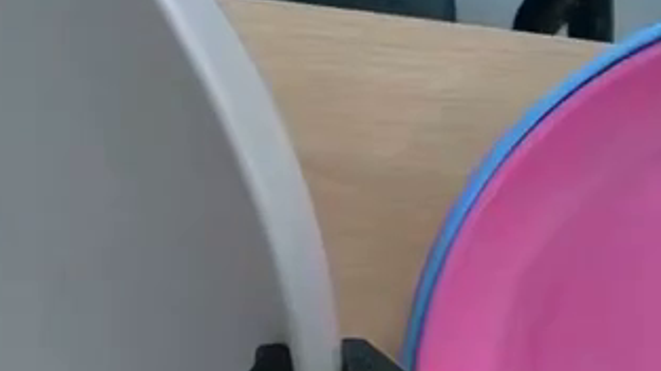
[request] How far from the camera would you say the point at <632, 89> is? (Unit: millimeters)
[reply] Its depth is about 174 mm.
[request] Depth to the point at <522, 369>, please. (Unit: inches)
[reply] I'd estimate 7.2 in.
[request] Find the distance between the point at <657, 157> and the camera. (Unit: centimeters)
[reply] Approximately 18.4 cm.
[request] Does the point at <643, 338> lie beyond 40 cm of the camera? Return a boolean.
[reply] false
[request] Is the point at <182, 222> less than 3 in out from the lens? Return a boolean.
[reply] false
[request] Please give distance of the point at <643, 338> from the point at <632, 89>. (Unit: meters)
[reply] Estimated: 0.065 m.
